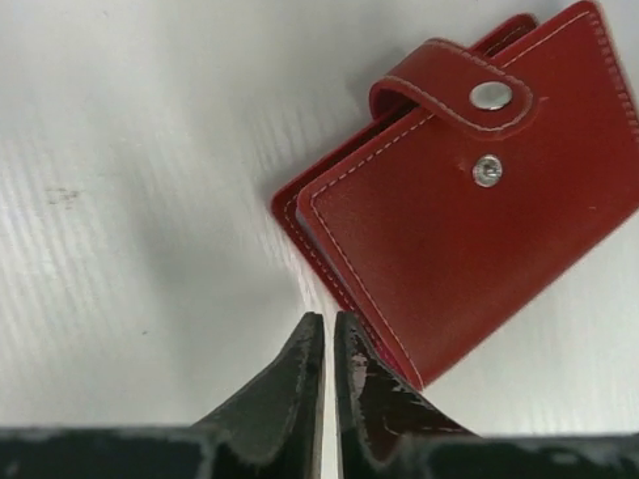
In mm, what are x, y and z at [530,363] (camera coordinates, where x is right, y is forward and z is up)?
(75, 197, -44)

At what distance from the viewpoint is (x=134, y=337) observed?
158 millimetres

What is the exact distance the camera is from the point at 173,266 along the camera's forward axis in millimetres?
158

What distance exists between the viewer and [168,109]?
6.02 inches

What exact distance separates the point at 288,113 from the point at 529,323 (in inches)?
4.32

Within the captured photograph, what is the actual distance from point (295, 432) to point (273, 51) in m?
0.12

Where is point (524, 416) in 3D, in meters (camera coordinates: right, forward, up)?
(0.074, 0.199, -0.064)

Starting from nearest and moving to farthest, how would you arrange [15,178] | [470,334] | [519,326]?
[15,178] → [470,334] → [519,326]

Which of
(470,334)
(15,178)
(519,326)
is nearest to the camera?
(15,178)

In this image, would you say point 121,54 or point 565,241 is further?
point 565,241

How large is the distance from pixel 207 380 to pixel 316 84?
0.09 meters

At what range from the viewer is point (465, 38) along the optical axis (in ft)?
0.57

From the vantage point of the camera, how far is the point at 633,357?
0.21 meters

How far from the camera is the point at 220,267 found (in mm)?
162

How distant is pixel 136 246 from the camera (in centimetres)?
15.5

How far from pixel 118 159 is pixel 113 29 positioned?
0.108 ft

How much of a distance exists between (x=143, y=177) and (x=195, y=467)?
131 millimetres

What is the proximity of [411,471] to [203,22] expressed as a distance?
0.14 metres

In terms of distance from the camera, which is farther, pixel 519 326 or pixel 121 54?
pixel 519 326

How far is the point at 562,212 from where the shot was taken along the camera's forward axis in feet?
0.55

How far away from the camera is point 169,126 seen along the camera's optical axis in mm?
154

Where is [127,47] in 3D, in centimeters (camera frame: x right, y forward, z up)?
(-5.0, 14.8, 4.9)

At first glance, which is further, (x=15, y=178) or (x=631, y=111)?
(x=631, y=111)
